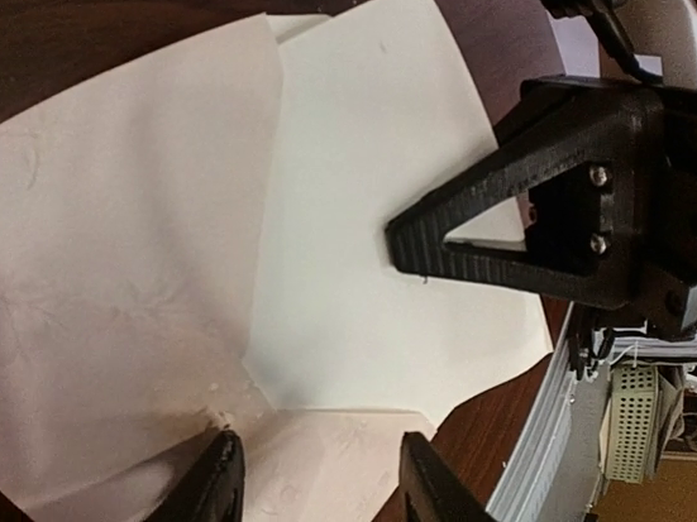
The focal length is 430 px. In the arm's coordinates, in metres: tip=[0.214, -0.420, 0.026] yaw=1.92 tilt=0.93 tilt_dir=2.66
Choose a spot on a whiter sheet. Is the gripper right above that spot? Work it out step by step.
Whiter sheet: pixel (383, 116)
Spot straight below the gripper: (274, 434)
Gap right in the image ≈ 0.012 m
Gap up in the image ≈ 0.084 m
Image right, in the arm's axes = (cos(yaw), sin(yaw)) = (cos(1.92), sin(1.92)) = (-0.342, 0.940)
Image up, in the arm's axes = (-sin(yaw), cos(yaw)) = (-0.940, -0.342)
Move = gap right · image right + gap up · image up = 0.012 · (-0.342, 0.940) + 0.084 · (-0.940, -0.342) = (-0.083, -0.017) m
New position = tip + move = (0.214, -0.420) + (-0.083, -0.017) = (0.131, -0.437) m
Distance to move = √((-0.083)² + (-0.017)²) = 0.085 m
Lined up (within 0.02 m)? 0.085 ≥ 0.02, so no
